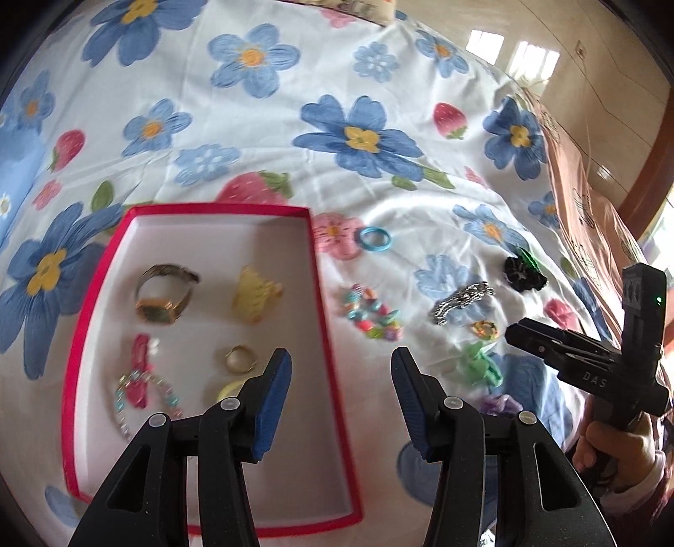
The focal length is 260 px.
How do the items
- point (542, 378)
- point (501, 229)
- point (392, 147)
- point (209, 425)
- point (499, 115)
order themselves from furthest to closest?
point (499, 115) > point (392, 147) > point (501, 229) > point (542, 378) > point (209, 425)

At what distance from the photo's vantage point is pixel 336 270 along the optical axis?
0.28m

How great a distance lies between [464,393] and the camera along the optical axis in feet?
0.67

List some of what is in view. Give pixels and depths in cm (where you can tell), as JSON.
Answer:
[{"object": "bead bracelet", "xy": [141, 370]}, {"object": "gold watch", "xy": [167, 294]}, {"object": "cardboard box", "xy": [281, 280]}, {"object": "gold ring", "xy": [239, 359]}, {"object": "red-rimmed box", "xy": [327, 320], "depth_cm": 19.2}]

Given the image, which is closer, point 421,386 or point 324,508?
point 421,386

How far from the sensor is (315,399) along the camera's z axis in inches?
7.07

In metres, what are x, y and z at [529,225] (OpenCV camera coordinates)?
(0.524, -0.175, 0.571)

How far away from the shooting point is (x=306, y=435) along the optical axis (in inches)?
6.41

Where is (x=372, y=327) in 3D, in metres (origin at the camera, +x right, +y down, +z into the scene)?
(0.028, 0.036, 0.235)

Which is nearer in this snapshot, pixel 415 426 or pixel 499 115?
pixel 415 426

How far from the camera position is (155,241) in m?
0.22

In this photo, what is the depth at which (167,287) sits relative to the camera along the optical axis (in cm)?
20.0

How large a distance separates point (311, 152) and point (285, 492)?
18.74 inches

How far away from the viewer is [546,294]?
342mm

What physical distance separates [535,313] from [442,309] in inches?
6.90

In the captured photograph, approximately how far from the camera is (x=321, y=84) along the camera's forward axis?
0.42m

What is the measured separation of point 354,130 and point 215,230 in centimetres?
38.8

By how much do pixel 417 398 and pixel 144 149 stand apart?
0.54 meters
